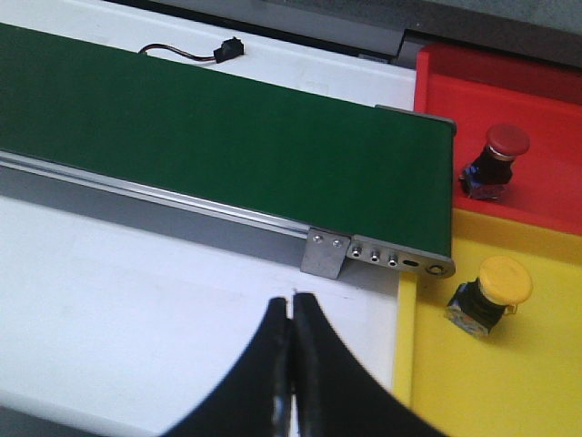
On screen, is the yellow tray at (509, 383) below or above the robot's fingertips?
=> Below.
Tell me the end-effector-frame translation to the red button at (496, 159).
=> 0.184 metres to the right; 0.032 metres down; 0.303 metres forward.
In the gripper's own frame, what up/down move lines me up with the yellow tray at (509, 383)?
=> 0.182 metres down.
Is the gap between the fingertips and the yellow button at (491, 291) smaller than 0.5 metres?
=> Yes.
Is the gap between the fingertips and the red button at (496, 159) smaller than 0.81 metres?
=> Yes.
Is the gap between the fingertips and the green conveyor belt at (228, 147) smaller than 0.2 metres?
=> No.
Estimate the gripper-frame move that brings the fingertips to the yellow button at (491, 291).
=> 0.139 metres to the right; 0.096 metres down; 0.181 metres forward.
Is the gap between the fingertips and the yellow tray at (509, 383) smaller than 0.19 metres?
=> No.
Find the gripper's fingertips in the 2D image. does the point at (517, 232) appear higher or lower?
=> Higher.
